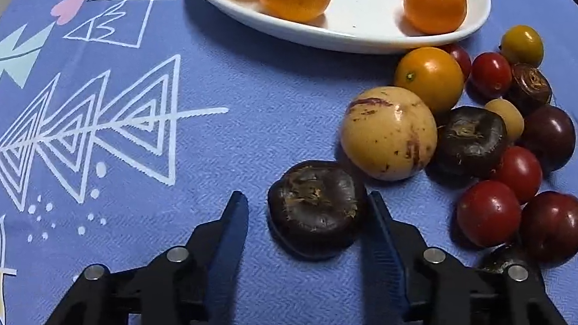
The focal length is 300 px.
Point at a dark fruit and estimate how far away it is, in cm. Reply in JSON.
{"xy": [316, 208], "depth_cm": 10.6}
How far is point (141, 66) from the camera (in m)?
0.169
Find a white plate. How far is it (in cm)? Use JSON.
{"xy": [474, 23], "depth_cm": 16.6}
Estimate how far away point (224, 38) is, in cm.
18.5
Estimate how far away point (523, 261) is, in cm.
9.3
